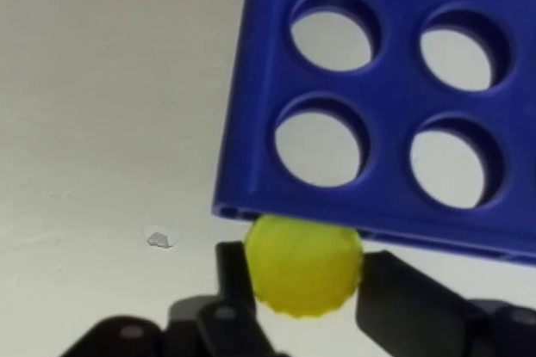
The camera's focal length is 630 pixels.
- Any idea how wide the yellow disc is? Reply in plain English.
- The estimated width of the yellow disc is 2.9 centimeters.
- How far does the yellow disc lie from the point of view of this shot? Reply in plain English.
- The distance between the lens and the yellow disc is 15.7 centimeters.
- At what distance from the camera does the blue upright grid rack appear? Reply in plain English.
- From the lens, the blue upright grid rack is about 16.7 centimeters away.
